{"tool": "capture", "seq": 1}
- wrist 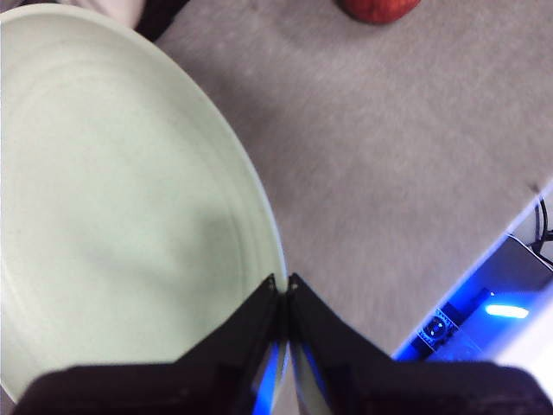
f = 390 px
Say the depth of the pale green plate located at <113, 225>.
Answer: about 17.2 centimeters
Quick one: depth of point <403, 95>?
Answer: about 30.0 centimeters
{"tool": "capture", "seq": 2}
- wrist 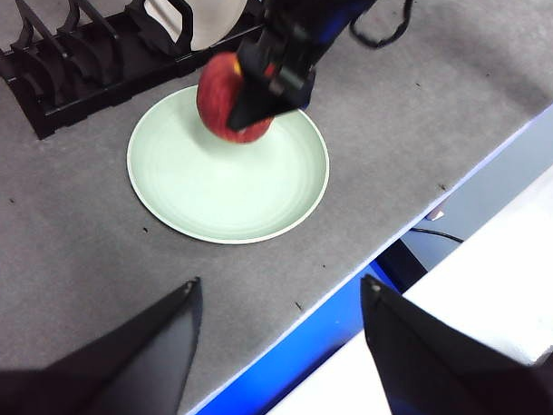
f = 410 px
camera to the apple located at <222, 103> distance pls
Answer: about 36.6 centimeters
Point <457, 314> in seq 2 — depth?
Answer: about 38.7 centimeters
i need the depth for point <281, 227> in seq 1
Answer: about 29.5 centimeters
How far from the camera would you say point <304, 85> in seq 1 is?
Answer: about 31.2 centimeters
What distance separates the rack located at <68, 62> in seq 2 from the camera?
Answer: about 39.7 centimeters
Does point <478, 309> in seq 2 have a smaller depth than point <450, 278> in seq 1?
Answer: nope
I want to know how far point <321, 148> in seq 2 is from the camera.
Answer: about 43.4 centimeters
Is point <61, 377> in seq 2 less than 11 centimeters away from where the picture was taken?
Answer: yep
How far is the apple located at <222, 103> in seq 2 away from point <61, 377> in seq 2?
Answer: about 32.5 centimeters
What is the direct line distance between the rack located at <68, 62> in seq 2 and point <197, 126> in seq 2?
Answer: about 13.4 centimeters
